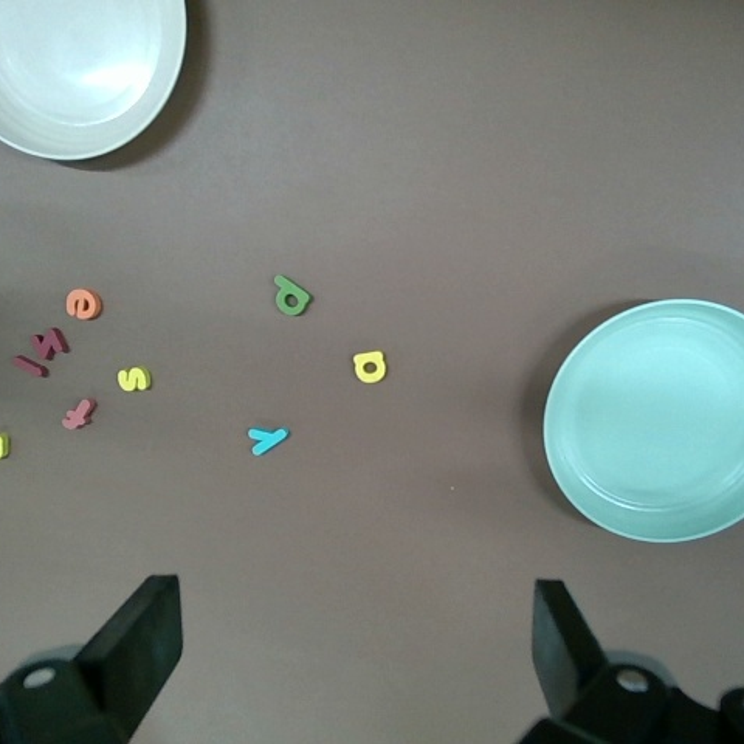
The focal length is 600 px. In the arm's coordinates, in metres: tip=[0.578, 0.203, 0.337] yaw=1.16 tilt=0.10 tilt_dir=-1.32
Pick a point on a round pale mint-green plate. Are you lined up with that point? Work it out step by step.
Round pale mint-green plate: pixel (671, 422)
Going straight down, the gripper lands at: (416, 374)
Gap right in the picture ≈ 0.208 m
Gap up in the picture ≈ -0.039 m
Picture right, in the arm's axes = (cos(yaw), sin(yaw)) = (cos(1.16), sin(1.16)) = (0.399, 0.917)
Picture up, in the arm's axes = (-sin(yaw), cos(yaw)) = (-0.917, 0.399)
Move = gap right × picture right + gap up × picture up = 0.208 × (0.399, 0.917) + (-0.039) × (-0.917, 0.399) = (0.119, 0.175) m
Target = tip + move = (0.578, 0.203) + (0.119, 0.175) = (0.697, 0.378) m
Distance to move = √(0.119² + 0.175²) = 0.212 m
Lined up (within 0.02 m)? 0.212 ≥ 0.02, so no
